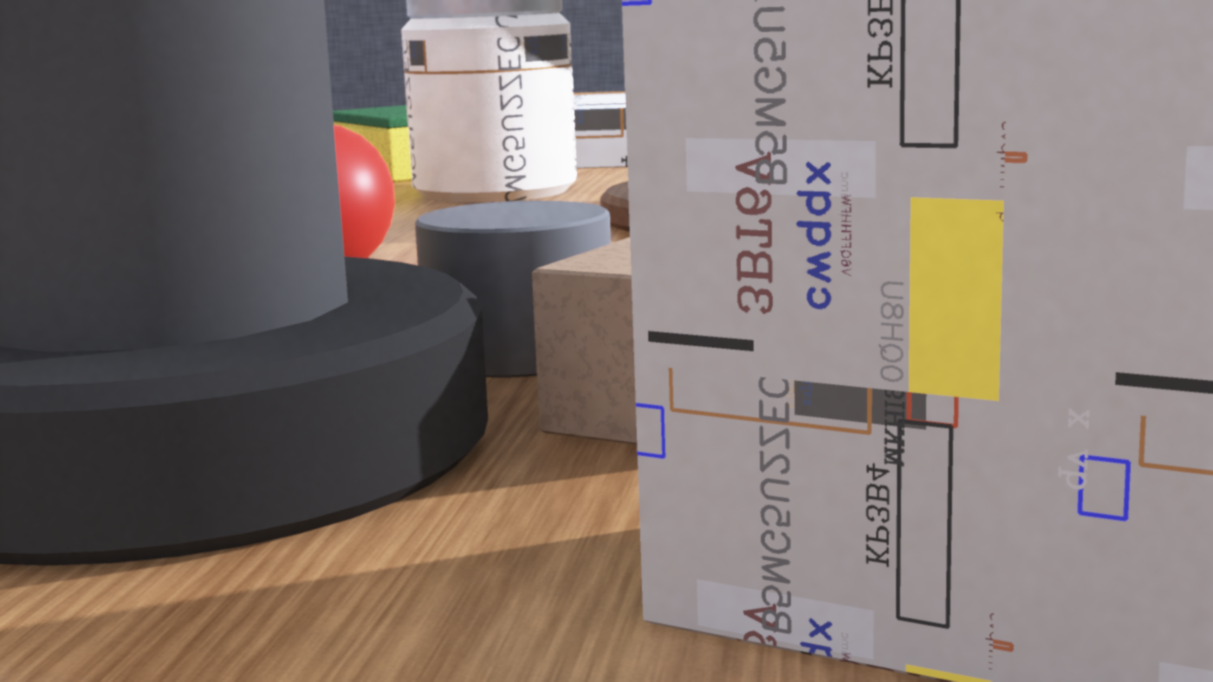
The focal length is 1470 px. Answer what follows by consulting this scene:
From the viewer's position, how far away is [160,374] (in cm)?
27.3

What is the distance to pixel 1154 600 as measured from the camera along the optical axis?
19.8 centimetres

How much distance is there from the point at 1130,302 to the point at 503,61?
22.10 inches

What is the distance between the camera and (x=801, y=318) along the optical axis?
0.703 feet

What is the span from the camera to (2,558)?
0.902 ft

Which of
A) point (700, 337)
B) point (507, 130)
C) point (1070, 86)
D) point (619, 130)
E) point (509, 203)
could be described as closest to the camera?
point (1070, 86)

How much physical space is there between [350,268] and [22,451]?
0.396ft

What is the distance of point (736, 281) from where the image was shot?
21.8cm

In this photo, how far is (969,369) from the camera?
203 millimetres

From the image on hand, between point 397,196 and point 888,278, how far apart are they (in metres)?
0.595

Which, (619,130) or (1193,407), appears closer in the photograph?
(1193,407)

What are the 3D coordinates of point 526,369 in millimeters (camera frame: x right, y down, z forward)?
(-22, 8, 398)

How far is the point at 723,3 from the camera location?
21.0cm

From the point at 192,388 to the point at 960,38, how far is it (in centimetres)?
15.3

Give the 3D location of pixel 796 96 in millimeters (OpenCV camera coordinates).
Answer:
(27, -34, 207)

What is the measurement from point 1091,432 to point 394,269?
0.212 metres

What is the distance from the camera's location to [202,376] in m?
0.272

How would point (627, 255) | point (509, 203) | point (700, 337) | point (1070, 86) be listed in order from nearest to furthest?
1. point (1070, 86)
2. point (700, 337)
3. point (627, 255)
4. point (509, 203)

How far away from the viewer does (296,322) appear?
311mm

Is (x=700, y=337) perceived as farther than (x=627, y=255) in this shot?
No

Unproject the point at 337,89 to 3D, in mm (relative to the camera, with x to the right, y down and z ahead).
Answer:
(-595, -557, 3252)

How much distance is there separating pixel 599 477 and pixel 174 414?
0.091 metres

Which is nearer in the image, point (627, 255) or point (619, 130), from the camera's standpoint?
point (627, 255)
